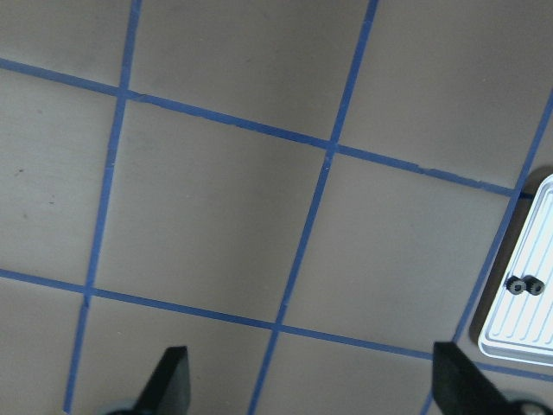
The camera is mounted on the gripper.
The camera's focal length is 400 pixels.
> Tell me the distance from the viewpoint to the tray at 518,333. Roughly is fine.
54 centimeters
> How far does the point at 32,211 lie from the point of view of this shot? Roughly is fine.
46 centimeters
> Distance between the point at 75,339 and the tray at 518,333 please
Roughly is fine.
58 centimeters
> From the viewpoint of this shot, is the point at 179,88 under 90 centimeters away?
Yes
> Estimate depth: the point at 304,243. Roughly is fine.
49 centimeters
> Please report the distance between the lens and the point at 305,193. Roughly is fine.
47 centimeters
